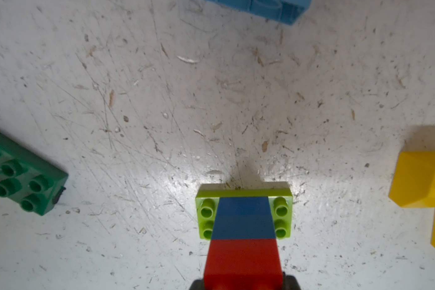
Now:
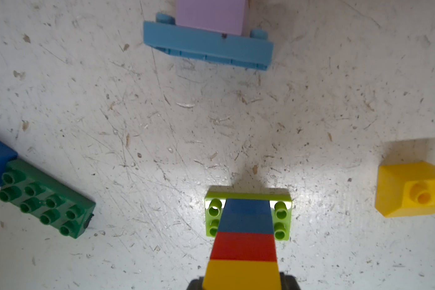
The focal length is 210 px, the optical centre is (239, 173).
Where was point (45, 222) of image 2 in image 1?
[1, 194]
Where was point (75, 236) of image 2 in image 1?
[41, 213]
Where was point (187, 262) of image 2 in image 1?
[178, 247]
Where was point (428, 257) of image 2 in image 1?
[432, 250]
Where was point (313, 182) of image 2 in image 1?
[328, 165]
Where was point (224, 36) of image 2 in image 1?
out of view
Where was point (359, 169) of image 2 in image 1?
[379, 154]
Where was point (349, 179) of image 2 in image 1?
[367, 164]
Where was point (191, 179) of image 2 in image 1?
[189, 153]
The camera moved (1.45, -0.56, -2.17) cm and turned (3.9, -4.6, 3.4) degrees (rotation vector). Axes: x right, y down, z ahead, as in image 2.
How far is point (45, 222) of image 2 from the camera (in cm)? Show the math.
Match in image 1: (1, 194)
Lens distortion: small
Without the rotation = (1, 194) rotated by (-3.9, 4.6, -3.4) degrees = (36, 219)
Disparity in x = 36 − 45 = -9 px, too small to triangulate
Depth ≈ 16.1 cm
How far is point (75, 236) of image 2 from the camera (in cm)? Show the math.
Match in image 1: (41, 213)
Lens distortion: small
Without the rotation = (41, 213) rotated by (-3.9, 4.6, -3.4) degrees = (71, 235)
Disparity in x = 71 − 75 = -4 px, too small to triangulate
Depth ≈ 16.7 cm
